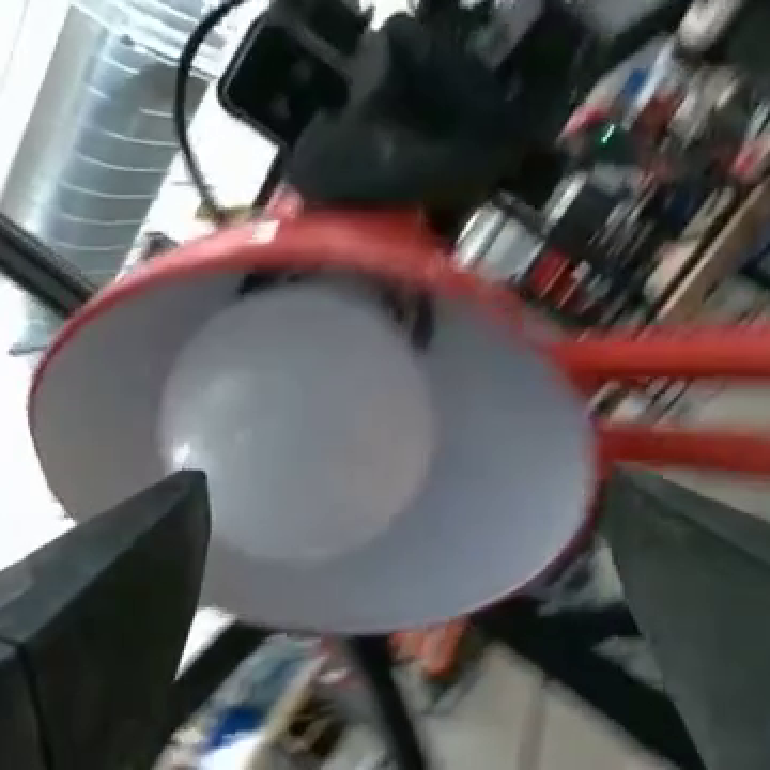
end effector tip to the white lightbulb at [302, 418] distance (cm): 4.9
